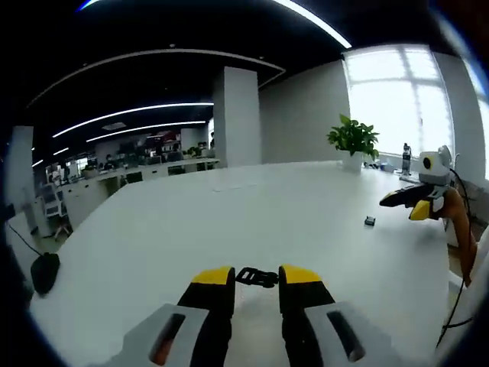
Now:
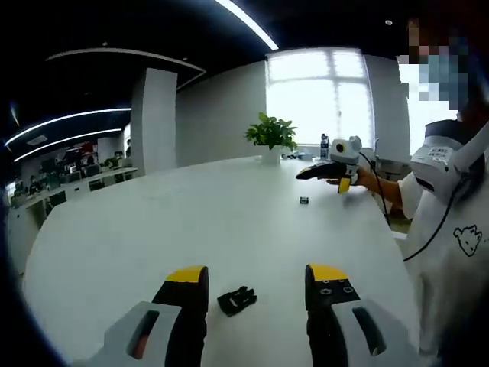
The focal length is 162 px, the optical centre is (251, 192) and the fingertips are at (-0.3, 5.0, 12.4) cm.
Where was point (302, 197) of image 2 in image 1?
[368, 217]
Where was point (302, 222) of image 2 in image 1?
[361, 244]
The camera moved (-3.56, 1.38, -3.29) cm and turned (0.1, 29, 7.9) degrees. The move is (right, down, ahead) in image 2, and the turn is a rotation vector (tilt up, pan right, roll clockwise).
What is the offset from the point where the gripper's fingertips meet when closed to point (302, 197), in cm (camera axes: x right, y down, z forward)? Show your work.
Same point in image 1: (368, 217)
Lens distortion: too large to triangulate
Estimated depth ~ 35.4 cm
Right of the camera ~ 11.3 cm
Down from the camera ~ 1.1 cm
Offset = (right, down, depth) - fingertips = (11.3, 1.1, 35.4) - (-0.3, 5.0, 12.4) = (11.6, -3.9, 23.0) cm
Between the fingers? no
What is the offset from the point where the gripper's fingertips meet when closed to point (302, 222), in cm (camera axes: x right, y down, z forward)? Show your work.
Same point in image 1: (361, 244)
Lens distortion: too large to triangulate
Estimated depth ~ 25.7 cm
Right of the camera ~ 8.3 cm
Down from the camera ~ 4.8 cm
Offset = (right, down, depth) - fingertips = (8.3, 4.8, 25.7) - (-0.3, 5.0, 12.4) = (8.6, -0.2, 13.3) cm
Between the fingers? no
